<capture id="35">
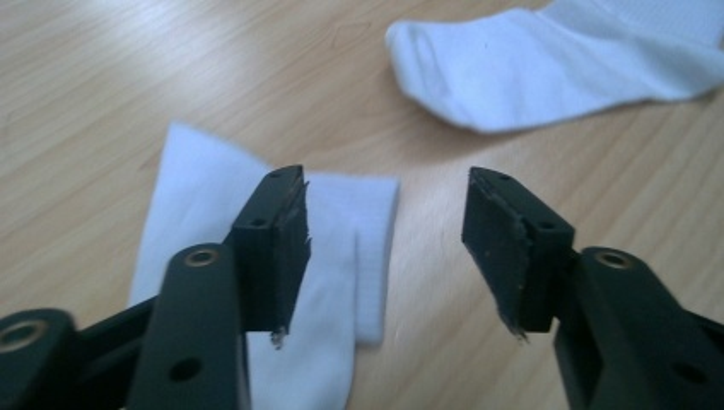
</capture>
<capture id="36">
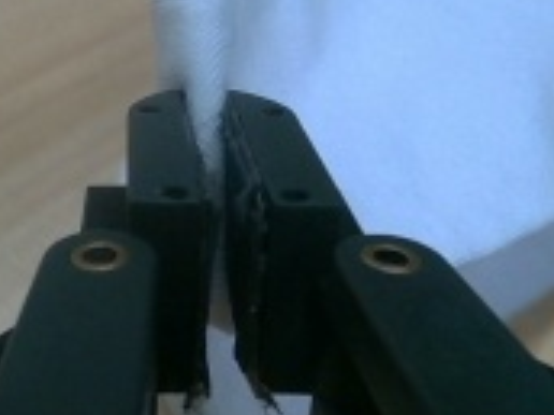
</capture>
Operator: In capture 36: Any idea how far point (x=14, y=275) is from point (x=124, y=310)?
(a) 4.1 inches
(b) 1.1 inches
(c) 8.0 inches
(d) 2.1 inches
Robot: a
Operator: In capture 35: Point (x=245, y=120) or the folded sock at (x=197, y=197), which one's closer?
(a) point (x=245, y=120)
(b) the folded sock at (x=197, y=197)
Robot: b
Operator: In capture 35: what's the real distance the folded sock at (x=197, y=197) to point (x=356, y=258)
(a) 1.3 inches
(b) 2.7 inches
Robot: b
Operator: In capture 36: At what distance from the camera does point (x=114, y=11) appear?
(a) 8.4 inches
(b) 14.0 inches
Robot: a
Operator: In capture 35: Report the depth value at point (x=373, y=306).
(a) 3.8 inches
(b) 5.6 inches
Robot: b
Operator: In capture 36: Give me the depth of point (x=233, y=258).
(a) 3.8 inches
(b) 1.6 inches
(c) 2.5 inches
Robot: a
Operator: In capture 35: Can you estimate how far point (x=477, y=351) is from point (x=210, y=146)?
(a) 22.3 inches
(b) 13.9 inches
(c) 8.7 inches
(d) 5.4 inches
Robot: d
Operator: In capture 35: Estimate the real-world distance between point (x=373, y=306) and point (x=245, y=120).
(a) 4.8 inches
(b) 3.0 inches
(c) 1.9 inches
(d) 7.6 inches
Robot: a
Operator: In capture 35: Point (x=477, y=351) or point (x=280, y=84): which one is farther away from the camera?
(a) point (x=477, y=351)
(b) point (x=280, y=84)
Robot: b
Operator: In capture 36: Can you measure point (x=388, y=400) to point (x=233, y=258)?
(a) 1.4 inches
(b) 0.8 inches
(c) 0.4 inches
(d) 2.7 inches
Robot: a
